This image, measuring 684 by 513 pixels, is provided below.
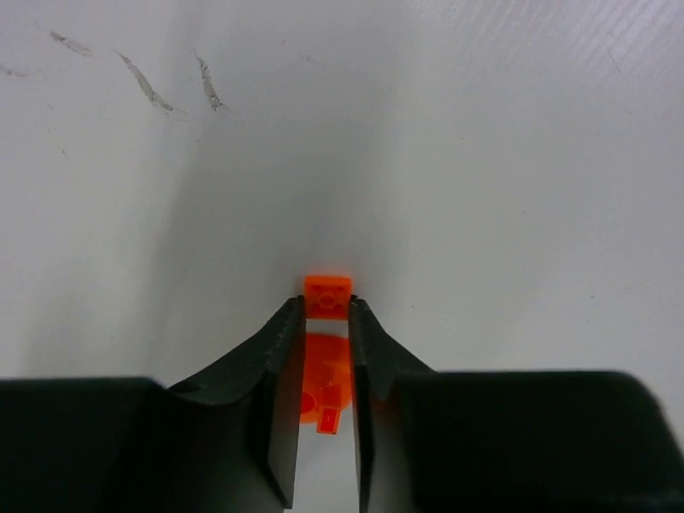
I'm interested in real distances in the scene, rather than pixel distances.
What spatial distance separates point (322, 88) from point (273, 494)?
0.348ft

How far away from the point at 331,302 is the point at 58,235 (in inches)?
3.65

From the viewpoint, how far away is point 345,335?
154mm

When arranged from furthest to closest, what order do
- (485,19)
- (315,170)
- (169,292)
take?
1. (169,292)
2. (315,170)
3. (485,19)

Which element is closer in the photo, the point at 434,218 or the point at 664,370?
the point at 434,218

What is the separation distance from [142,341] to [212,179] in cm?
7.4

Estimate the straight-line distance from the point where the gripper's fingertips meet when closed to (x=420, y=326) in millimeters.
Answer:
35

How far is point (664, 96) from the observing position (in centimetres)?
11.4

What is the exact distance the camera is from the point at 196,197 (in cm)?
12.9

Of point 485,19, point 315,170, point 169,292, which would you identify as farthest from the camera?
point 169,292

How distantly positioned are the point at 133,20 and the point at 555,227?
0.135 metres

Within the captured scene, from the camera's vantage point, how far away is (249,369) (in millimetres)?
86

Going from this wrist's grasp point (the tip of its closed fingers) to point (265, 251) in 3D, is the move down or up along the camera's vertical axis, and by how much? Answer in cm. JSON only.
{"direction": "up", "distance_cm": 2.0}

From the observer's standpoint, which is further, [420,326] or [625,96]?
[420,326]

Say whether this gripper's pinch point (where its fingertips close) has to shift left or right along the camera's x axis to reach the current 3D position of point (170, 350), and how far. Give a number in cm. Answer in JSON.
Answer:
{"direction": "left", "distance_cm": 6.1}

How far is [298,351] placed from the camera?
13.6 cm

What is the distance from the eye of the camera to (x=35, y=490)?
0.031 meters

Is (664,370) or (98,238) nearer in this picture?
(98,238)

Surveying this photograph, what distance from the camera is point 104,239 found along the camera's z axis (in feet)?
0.449

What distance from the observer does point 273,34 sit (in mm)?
107

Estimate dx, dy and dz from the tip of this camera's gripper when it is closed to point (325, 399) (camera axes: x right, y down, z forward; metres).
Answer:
(-0.001, 0.033, 0.003)

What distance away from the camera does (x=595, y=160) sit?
12.3cm

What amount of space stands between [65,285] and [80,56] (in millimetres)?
78

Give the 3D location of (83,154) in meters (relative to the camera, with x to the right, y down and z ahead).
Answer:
(-0.078, -0.030, 0.123)

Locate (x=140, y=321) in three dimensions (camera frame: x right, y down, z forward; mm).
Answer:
(-76, 24, 153)

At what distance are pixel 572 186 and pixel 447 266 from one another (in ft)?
0.148

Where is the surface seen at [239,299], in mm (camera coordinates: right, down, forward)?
(-38, 15, 149)
